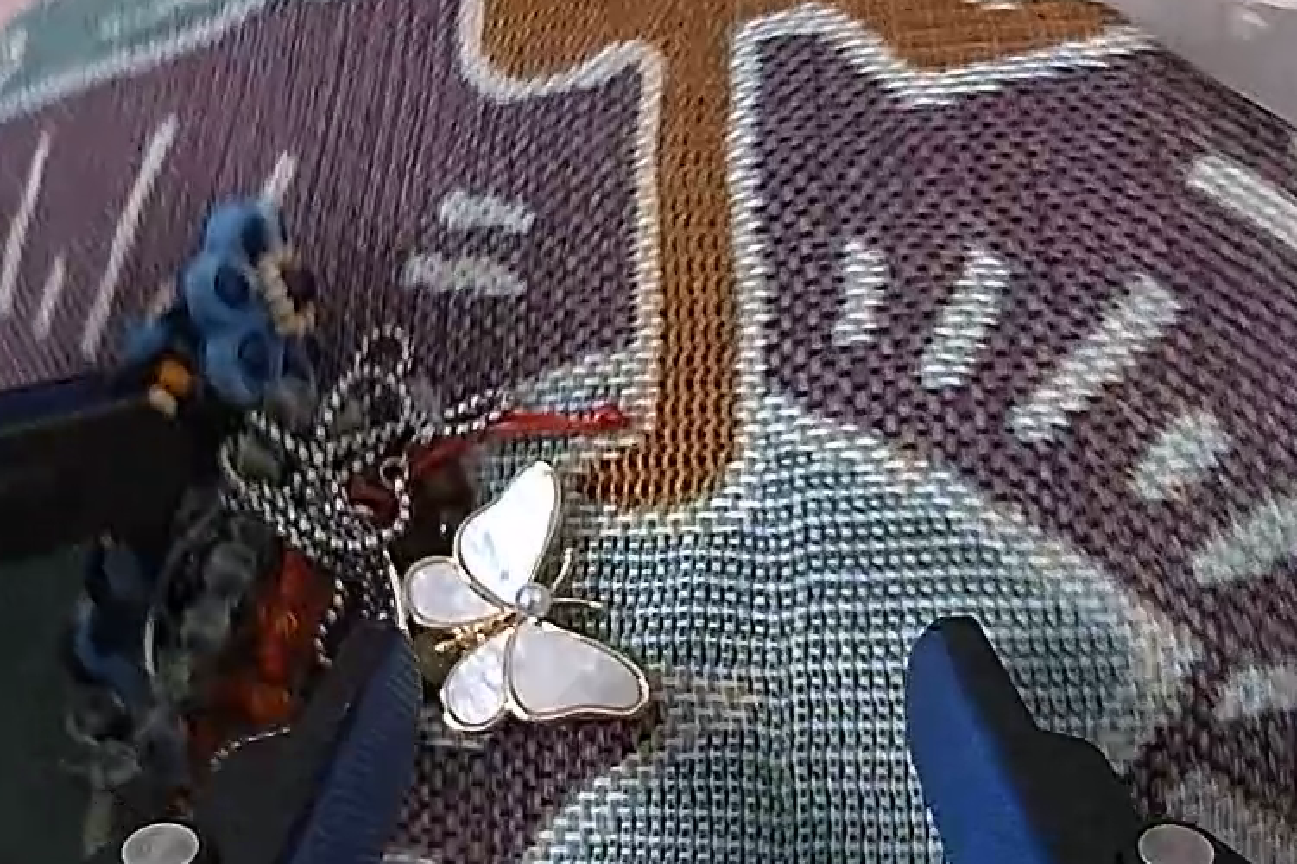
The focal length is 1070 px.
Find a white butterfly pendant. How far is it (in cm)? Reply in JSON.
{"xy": [525, 667], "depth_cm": 14.8}
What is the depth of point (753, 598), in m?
0.150
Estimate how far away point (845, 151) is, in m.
0.176
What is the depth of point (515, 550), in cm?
15.6
